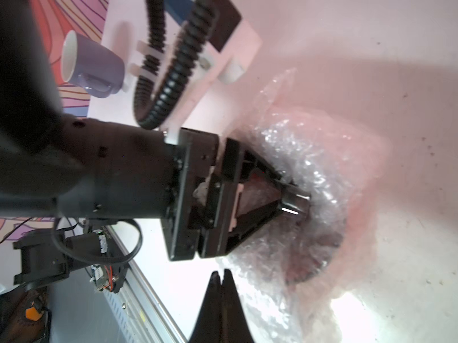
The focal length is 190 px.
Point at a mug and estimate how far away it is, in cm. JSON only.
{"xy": [92, 67], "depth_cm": 34.6}
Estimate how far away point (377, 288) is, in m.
0.153
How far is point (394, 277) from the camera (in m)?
0.148
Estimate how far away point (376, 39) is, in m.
0.159
